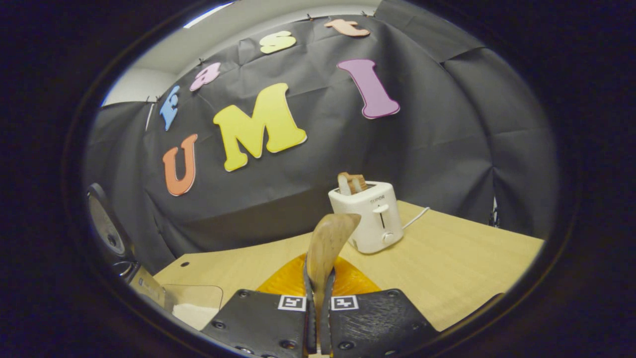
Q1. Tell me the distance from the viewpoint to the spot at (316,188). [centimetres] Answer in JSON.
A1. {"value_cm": 56.8}

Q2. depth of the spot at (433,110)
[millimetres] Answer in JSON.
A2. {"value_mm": 431}

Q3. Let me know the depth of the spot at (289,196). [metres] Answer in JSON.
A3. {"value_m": 0.577}

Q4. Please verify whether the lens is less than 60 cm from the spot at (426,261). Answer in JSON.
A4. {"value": true}

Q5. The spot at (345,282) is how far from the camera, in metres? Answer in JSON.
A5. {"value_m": 0.089}

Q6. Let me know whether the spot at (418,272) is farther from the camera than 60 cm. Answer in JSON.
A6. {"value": false}

